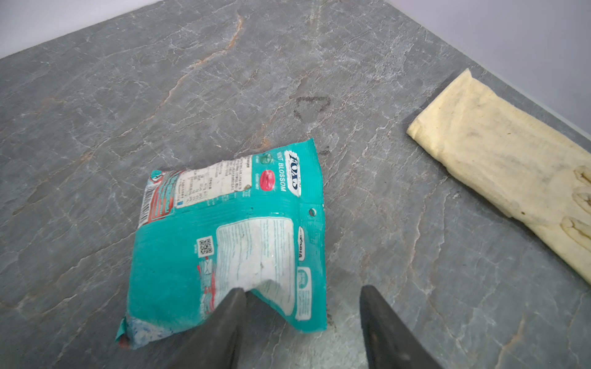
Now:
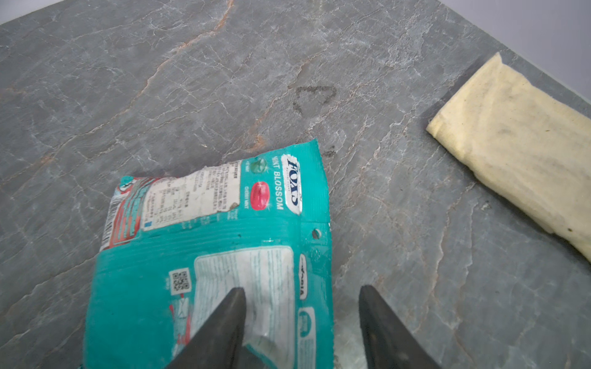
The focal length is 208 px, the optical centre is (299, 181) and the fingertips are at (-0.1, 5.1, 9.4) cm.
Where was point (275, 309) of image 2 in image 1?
[279, 261]
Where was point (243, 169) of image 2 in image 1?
[254, 161]
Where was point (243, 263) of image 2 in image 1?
[255, 228]
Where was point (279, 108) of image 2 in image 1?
[282, 115]
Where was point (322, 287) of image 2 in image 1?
[317, 255]
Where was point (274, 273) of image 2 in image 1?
[278, 236]
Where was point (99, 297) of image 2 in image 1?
[141, 261]
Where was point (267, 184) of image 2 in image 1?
[273, 172]
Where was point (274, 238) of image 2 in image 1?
[278, 211]
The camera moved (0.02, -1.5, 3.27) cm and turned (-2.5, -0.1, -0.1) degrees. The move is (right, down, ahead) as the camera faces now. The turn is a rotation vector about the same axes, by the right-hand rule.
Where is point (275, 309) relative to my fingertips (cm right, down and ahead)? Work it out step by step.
Same point in image 1: (279, 261)
Lens distortion: small
With the camera's turn undone = (279, 261) rotated by (2.5, 0.1, 0.1) degrees = (280, 251)
Disparity in y = 251 − 309 = -58 px
Pixels from centre = 251 − 181 = 70 px
Depth = (focal length × move down − pixels from centre × move ahead) / disparity = (208 × (-1.5) − 70 × 3.27) / (-58) = (-312 − 228.9) / (-58) = -540.9 / (-58) = 9.3 cm
Right of the camera ≈ -1.1 cm
Down from the camera ≈ 5.4 cm
Offset = (right, down, depth) − fingertips = (-1.1, 5.4, 9.3) − (-0.1, 5.1, 9.4) = (-1.0, 0.3, -0.1) cm
Would closing now pinch that exact spot? yes
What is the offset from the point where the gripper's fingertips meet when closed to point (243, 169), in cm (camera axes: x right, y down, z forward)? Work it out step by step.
Same point in image 1: (254, 161)
Lens distortion: small
With the camera's turn undone = (254, 161) rotated by (2.5, 0.1, 0.1) degrees = (254, 152)
Disparity in y = 152 − 169 = -17 px
Pixels from centre = 152 − 181 = -29 px
Depth = (focal length × move down − pixels from centre × move ahead) / disparity = (208 × (-1.5) − (-29) × 3.27) / (-17) = (-312 − (-94.83)) / (-17) = -217.17 / (-17) = 12.8 cm
Right of the camera = (x − centre x) × depth / focal length = (243 − 299) × 12.8 / 208 = -3.4 cm
Down from the camera = (y − centre y) × depth / focal length = (169 − 181) × 12.8 / 208 = -0.7 cm
Offset = (right, down, depth) − fingertips = (-3.4, -0.7, 12.8) − (-0.1, 5.1, 9.4) = (-3.3, -5.8, 3.4) cm
Would closing now pinch that exact spot? no
